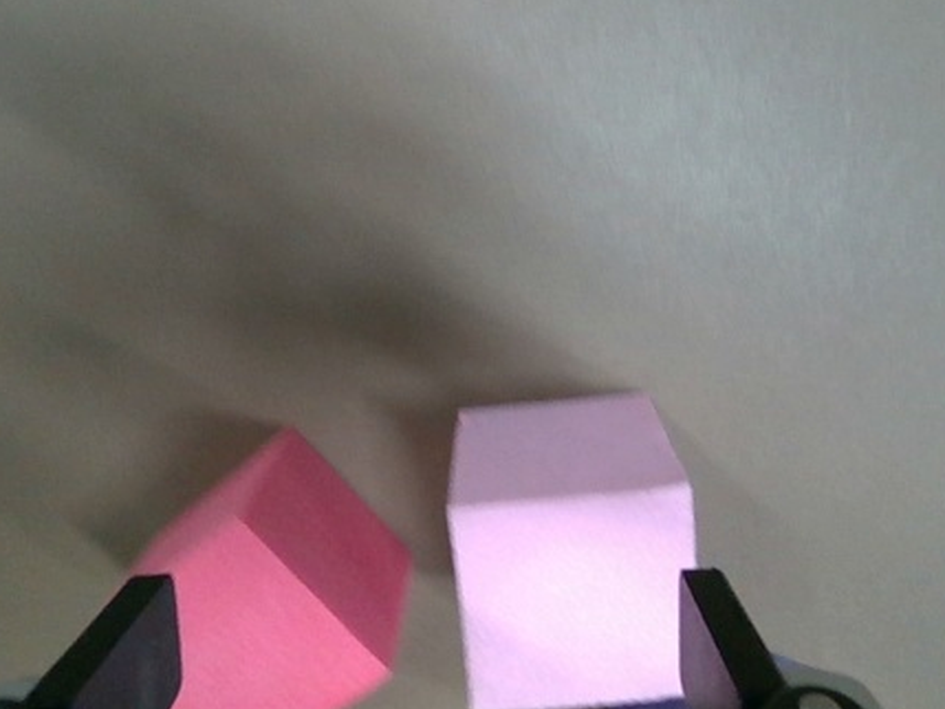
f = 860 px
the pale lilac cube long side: 3 inches
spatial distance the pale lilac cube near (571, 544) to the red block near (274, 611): 3 inches
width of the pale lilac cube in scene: 2 inches
